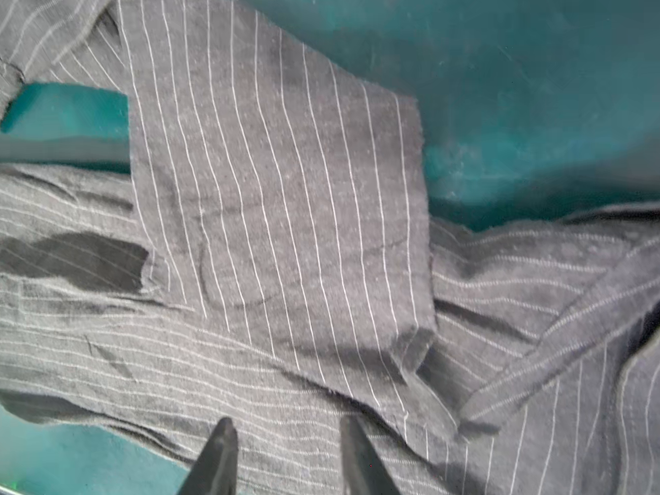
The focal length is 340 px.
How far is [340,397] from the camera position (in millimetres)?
216

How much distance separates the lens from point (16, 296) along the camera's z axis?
0.270m

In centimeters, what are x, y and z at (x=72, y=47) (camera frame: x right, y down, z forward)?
(-15.8, -11.6, 18.7)

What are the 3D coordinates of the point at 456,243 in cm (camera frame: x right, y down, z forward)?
(5.9, -0.2, 17.5)

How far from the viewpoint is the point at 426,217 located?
171 millimetres

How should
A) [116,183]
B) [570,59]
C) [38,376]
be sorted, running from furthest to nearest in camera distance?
[38,376]
[116,183]
[570,59]

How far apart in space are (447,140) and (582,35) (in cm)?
6.0

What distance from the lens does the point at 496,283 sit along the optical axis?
0.168m

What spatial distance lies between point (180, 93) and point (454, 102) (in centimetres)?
13.4

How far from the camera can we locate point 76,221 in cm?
23.1

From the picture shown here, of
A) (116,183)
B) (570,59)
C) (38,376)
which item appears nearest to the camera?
(570,59)

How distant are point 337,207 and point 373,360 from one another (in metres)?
0.084

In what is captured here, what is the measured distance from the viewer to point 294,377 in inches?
8.74

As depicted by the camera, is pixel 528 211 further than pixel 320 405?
No

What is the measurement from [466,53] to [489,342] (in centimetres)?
12.5

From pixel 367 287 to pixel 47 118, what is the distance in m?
0.248

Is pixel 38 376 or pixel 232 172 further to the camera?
pixel 38 376

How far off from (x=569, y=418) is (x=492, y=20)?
18.3 centimetres

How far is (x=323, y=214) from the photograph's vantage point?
0.580 ft

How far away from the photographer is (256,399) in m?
0.235

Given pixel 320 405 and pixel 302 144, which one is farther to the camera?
pixel 320 405

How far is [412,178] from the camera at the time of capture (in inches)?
6.62

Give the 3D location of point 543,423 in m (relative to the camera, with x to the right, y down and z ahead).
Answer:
(0.107, 0.084, 0.196)
